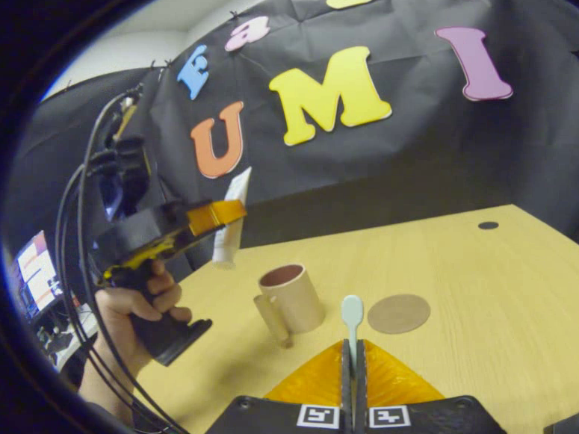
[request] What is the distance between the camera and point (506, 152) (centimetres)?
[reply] About 42.1 centimeters from the camera.
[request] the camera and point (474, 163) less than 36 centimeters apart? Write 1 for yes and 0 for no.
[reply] 0
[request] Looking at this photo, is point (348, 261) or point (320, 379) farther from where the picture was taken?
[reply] Looks like point (348, 261).
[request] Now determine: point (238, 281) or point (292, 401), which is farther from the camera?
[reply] Looks like point (238, 281).
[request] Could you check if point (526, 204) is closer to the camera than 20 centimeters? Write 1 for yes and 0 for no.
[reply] 0
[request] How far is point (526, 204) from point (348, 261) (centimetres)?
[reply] Around 55.0 centimeters.
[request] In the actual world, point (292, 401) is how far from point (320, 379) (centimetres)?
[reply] Looks like 2.3 centimeters.
